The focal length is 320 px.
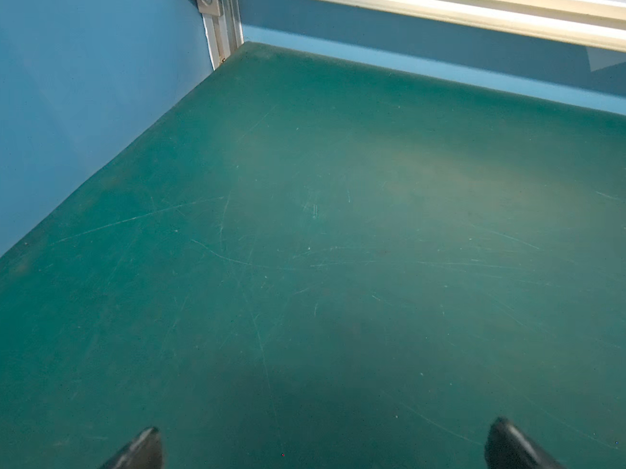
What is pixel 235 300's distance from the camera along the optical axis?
18.7cm

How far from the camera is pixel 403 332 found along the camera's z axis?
175 mm

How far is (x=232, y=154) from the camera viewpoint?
0.273m

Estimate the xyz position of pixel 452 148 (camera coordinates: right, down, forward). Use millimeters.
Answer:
(124, -69, 284)

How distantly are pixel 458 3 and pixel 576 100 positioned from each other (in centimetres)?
17.0

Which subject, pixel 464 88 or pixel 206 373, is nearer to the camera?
pixel 206 373

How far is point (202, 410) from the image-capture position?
15.0 cm

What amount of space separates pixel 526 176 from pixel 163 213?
0.285 metres

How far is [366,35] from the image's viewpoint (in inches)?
13.82

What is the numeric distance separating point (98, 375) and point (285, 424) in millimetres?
96

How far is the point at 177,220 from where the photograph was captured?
22.6 cm

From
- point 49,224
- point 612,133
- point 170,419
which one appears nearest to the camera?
point 170,419

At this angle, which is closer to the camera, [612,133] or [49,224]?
[49,224]

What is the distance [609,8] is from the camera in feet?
0.796

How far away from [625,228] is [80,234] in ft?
1.256

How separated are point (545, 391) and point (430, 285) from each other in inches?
2.96

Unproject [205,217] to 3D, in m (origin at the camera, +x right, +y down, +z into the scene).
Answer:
(-0.075, -0.010, 0.228)

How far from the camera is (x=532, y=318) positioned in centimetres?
18.1

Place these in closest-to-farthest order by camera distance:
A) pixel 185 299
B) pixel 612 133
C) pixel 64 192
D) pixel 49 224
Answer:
pixel 185 299 < pixel 49 224 < pixel 64 192 < pixel 612 133

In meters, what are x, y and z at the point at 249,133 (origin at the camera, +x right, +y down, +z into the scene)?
(-0.056, -0.082, 0.293)

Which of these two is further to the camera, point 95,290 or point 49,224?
point 49,224

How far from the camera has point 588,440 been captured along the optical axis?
0.467 feet

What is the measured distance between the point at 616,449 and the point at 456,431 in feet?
0.248
